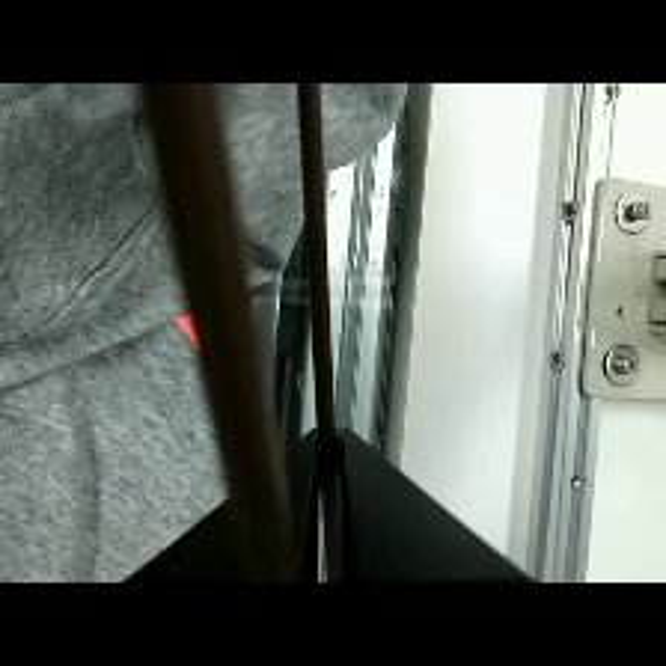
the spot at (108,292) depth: 0.240 m
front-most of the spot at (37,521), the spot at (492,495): the spot at (37,521)
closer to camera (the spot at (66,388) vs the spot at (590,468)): the spot at (66,388)
